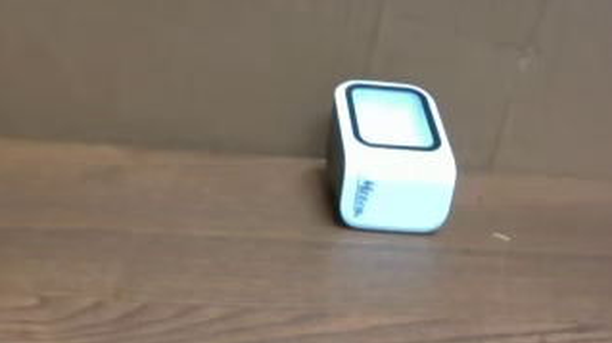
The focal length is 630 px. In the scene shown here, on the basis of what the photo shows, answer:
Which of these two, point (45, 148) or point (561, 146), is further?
point (561, 146)

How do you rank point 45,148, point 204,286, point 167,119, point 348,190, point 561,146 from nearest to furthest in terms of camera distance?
point 204,286 → point 348,190 → point 45,148 → point 167,119 → point 561,146

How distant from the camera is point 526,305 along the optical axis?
0.46 metres

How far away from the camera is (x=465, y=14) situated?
61.0 cm

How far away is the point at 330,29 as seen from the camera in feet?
1.97

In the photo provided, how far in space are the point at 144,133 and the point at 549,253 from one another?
380 millimetres

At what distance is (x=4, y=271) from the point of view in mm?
391

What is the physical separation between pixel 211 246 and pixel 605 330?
275 millimetres

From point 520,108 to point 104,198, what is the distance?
41.3 centimetres

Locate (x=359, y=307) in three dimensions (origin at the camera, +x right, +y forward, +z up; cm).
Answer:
(3.5, 41.9, -9.1)

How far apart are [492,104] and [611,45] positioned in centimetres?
11.5

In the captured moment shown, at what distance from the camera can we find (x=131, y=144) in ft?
1.99

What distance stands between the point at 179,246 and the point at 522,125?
1.263 feet

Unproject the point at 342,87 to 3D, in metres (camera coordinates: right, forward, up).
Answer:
(0.029, 0.566, 0.072)

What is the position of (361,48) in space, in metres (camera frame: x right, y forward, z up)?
(0.049, 0.610, 0.113)

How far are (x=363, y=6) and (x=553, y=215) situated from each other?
0.836ft

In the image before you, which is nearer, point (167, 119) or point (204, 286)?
point (204, 286)

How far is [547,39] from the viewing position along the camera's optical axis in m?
0.63

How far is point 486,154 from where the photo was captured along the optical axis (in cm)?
67.4

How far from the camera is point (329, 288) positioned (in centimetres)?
43.5

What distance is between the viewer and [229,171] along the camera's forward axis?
0.58 m

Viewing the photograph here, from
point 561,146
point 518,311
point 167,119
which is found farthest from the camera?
point 561,146

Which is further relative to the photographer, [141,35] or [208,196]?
[141,35]
